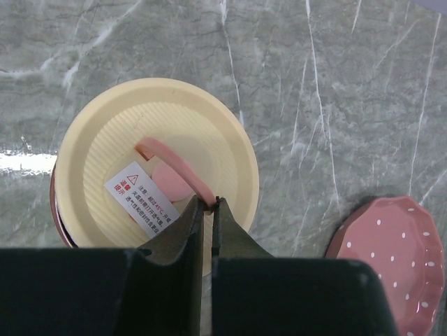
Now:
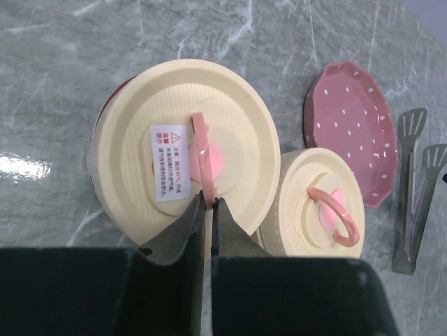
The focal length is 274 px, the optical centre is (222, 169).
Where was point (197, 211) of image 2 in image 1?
on the gripper
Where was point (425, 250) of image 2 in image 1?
out of view
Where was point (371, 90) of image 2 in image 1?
[411, 210]
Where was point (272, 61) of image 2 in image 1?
[280, 241]
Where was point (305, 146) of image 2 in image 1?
hidden
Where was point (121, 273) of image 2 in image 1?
on the gripper
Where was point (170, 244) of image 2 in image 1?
on the gripper
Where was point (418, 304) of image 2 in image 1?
out of view
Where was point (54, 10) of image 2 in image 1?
out of view
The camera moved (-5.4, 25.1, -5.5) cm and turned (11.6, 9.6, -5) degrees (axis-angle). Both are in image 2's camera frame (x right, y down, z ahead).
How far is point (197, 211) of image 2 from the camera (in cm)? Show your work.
Match in image 1: it moves with the camera, so can't triangulate
Depth ~ 11.6 cm
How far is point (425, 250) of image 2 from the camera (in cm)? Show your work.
Match in image 1: out of view, so can't triangulate
Depth ~ 47.1 cm
